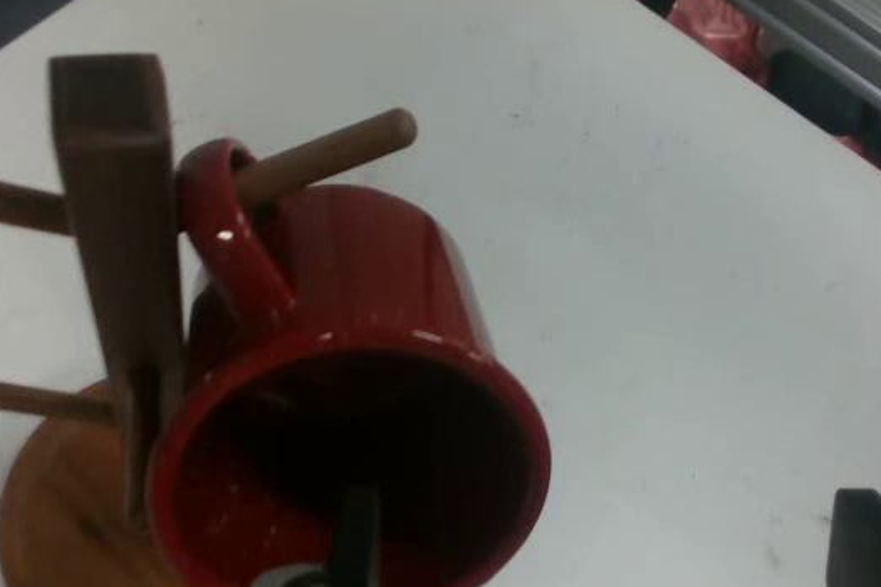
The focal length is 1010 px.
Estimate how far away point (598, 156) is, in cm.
63.2
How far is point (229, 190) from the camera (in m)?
0.237
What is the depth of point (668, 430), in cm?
55.5
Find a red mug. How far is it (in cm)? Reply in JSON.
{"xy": [343, 366], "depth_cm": 33.4}
